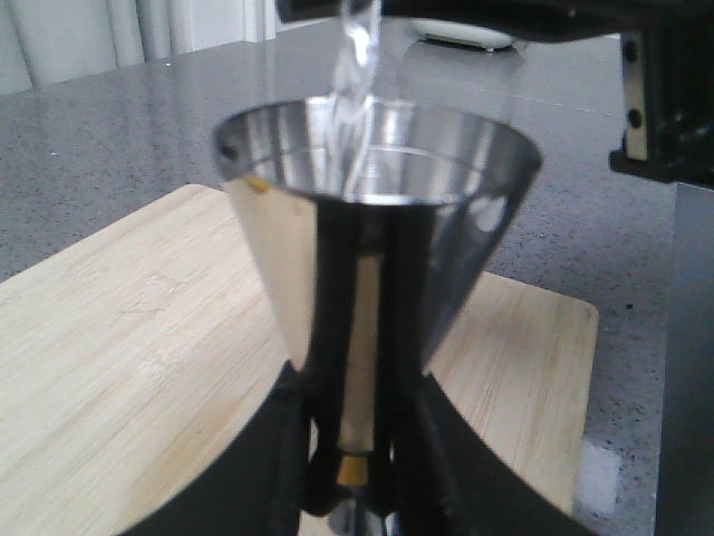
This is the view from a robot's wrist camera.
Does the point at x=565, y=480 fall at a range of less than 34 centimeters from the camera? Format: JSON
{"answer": true}
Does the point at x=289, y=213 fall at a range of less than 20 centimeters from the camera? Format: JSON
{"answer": true}
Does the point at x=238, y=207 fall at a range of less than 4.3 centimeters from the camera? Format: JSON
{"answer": false}
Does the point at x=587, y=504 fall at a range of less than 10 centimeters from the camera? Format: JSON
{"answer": false}
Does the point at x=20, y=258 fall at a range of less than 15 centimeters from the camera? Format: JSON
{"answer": false}
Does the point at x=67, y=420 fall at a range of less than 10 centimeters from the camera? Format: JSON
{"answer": false}
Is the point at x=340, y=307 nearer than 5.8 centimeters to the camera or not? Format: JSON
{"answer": false}
